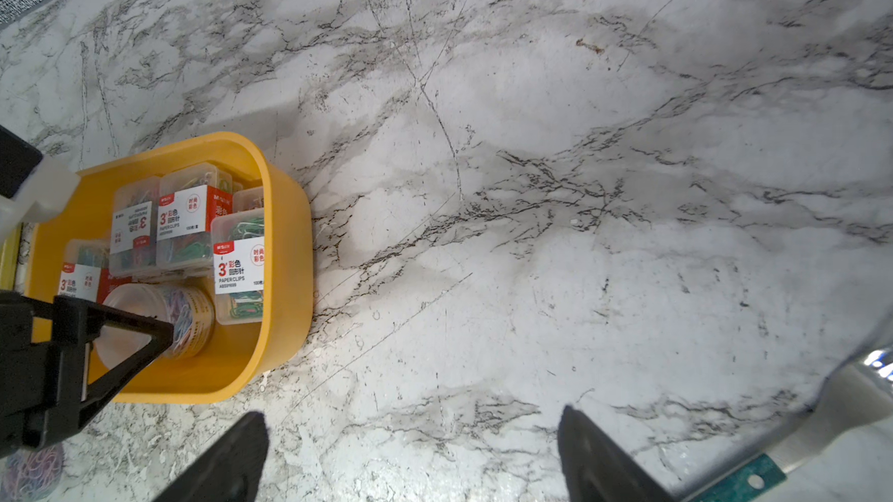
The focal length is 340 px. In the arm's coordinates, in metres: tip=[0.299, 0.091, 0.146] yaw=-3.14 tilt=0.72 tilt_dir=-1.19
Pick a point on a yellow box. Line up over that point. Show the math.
Yellow box: pixel (235, 341)
Going straight down, the gripper lands at: (479, 366)
Gap right in the picture ≈ -0.200 m
Gap up in the picture ≈ 0.009 m
Picture right, in the arm's axes = (cos(yaw), sin(yaw)) = (cos(-3.14), sin(-3.14)) = (-1.000, -0.002)
Picture up, in the arm's axes = (-sin(yaw), cos(yaw)) = (0.002, -1.000)
Move = gap right × picture right + gap up × picture up = -0.200 × (-1.000, -0.002) + 0.009 × (0.002, -1.000) = (0.200, -0.009) m
Goal = tip + move = (0.299, 0.091) + (0.200, -0.009) = (0.499, 0.082) m
Length of the move = √(0.200² + (-0.009)²) = 0.200 m
Lined up to begin with (within 0.02 m)? 0.200 ≥ 0.02, so no
